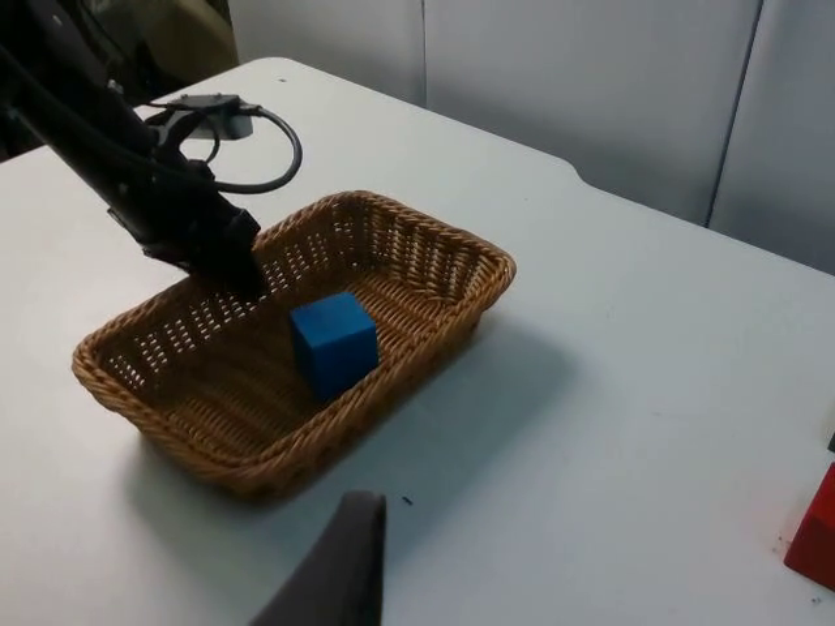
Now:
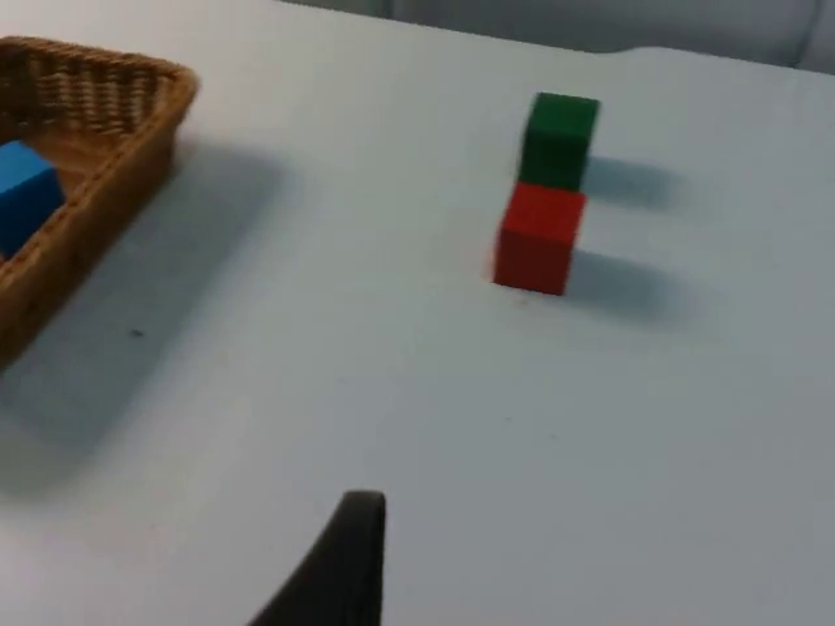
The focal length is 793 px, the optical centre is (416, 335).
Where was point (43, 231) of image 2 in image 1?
[356, 389]
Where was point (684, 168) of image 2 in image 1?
out of view
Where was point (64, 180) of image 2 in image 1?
[379, 331]
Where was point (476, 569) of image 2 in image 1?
out of view
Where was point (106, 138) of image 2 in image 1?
[420, 297]
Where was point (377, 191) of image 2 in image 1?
[667, 410]
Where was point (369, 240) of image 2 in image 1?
[649, 464]
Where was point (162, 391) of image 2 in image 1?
[416, 571]
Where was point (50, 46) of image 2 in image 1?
[392, 206]
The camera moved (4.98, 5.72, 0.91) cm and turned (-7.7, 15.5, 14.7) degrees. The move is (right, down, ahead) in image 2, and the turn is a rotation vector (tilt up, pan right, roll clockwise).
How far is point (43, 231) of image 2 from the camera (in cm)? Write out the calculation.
Same point in image 1: (356, 389)
Lens distortion: small
With the camera's turn undone = (356, 389) rotated by (7.7, -15.5, -14.7) degrees = (135, 326)
Parallax in y = 326 - 231 = 95 px
Pixels from centre = 326 - 335 = -9 px
Depth = (focal length * move down - pixels from centre * move ahead) / parallax = (793 * 5.72 - (-9) * 0.91) / 95 = (4535.96 - (-8.19)) / 95 = 4544.15 / 95 = 47.8 cm
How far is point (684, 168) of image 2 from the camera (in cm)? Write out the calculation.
Same point in image 1: out of view, so can't triangulate
Depth by eye: about 62.3 cm
